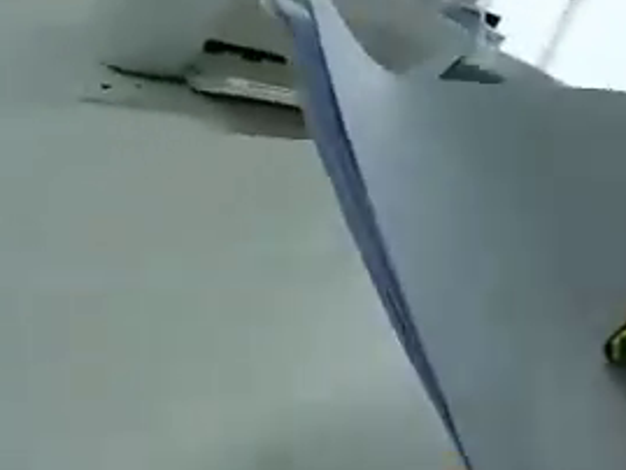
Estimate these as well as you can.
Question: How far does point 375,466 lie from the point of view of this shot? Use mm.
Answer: 158mm.

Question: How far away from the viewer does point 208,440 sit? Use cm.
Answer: 15.1cm.

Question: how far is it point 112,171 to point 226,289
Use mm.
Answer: 118mm.

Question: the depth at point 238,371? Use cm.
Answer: 18.3cm.

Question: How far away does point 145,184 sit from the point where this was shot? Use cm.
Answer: 27.9cm.

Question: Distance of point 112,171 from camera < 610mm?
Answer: Yes.

